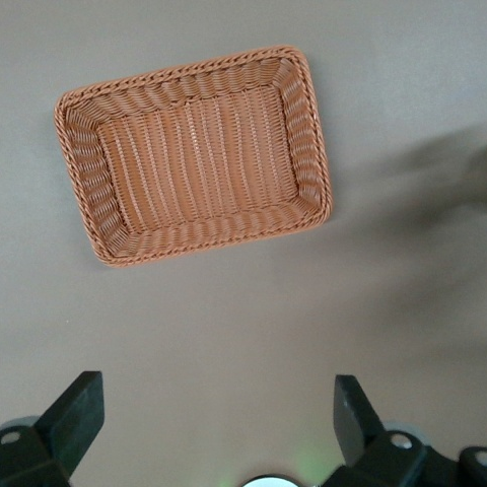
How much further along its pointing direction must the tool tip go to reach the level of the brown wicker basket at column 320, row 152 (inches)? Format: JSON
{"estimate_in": 15.1}
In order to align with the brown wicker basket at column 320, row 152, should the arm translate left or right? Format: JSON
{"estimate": "right"}
